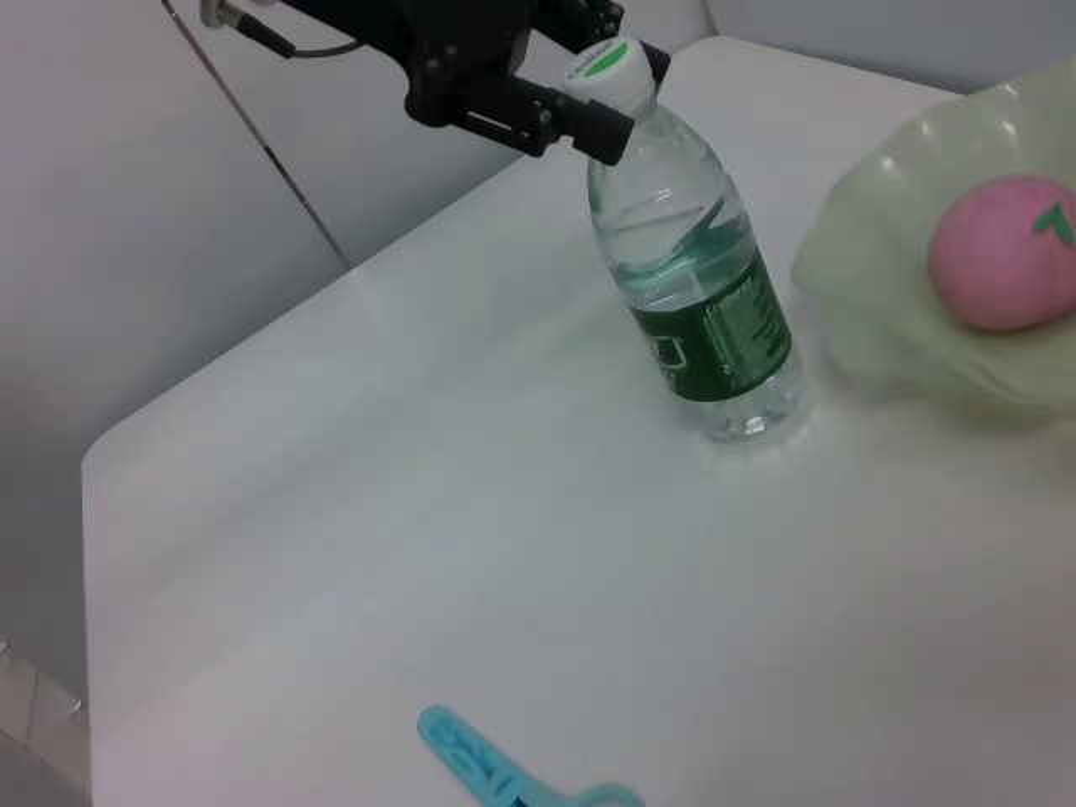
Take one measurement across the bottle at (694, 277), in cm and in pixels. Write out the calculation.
True span ≈ 18.0 cm
Endpoints: (592, 48), (763, 432)
Span in pixels = √((763 - 592)² + (432 - 48)²) = 420 px
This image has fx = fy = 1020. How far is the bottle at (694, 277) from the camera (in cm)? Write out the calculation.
Depth = focal length × true span / span in pixels = 1020 × 18.0 / 420 = 43.7 cm
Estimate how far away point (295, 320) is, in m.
0.781
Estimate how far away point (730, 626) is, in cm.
39.8
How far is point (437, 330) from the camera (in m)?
0.673
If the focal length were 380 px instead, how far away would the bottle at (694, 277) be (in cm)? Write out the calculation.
Depth = focal length × true span / span in pixels = 380 × 18.0 / 420 = 16.3 cm
